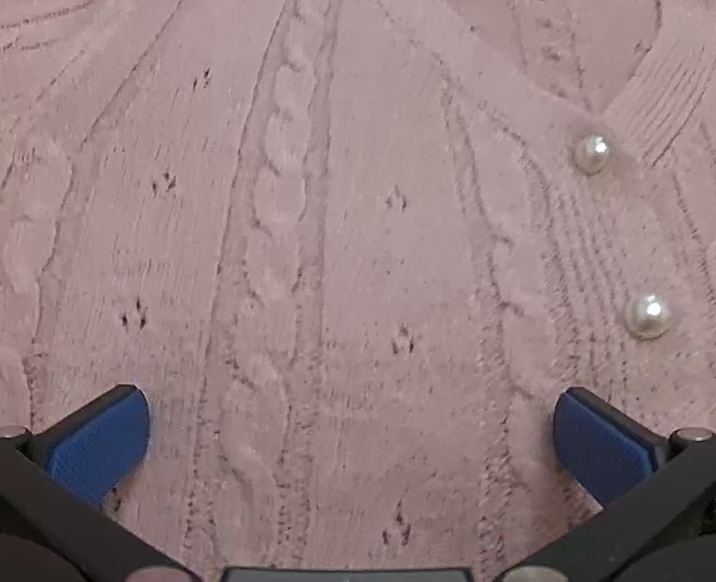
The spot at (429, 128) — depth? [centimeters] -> Somewhere near 21.4cm.
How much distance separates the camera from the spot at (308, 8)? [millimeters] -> 244mm.
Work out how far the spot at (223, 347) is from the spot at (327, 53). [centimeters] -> Straight line: 12.7cm.
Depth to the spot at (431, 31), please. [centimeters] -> I'd say 24.5cm.
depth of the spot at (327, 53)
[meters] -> Close to 0.231m.
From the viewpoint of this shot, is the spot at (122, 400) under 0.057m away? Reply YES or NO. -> NO
